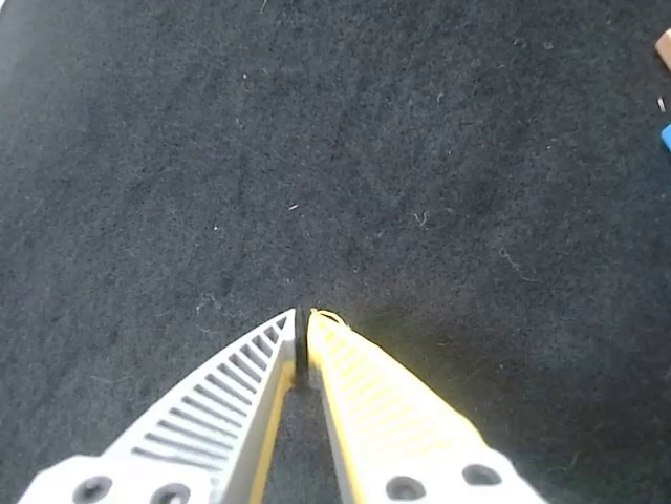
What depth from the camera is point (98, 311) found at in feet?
0.522

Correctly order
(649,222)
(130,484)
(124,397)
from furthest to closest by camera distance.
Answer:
(124,397) > (649,222) > (130,484)

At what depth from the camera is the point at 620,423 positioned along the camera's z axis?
12.4 centimetres

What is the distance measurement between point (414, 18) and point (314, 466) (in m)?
0.141

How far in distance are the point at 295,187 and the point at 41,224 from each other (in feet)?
0.304

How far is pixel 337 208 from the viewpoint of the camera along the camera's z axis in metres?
0.148

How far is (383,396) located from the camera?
0.311ft

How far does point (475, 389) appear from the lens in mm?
132

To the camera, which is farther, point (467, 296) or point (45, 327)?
point (45, 327)

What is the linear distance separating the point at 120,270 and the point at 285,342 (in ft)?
0.243

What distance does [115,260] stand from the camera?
16.1 cm

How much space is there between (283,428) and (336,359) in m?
0.041

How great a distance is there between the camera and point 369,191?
14.7cm

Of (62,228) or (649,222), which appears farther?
(62,228)

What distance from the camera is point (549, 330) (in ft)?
0.429

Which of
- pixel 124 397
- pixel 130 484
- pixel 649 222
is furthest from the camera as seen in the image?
pixel 124 397

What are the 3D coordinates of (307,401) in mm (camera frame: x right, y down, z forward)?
(-5, 44, 136)

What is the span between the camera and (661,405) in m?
0.123

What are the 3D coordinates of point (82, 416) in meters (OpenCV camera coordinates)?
(-0.078, 0.055, 0.154)

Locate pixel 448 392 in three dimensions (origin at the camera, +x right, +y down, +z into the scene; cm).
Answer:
(3.4, 4.1, 13.3)

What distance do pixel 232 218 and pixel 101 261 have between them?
0.048 metres

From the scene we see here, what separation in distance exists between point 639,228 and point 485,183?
0.042 meters

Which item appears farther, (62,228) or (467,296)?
(62,228)
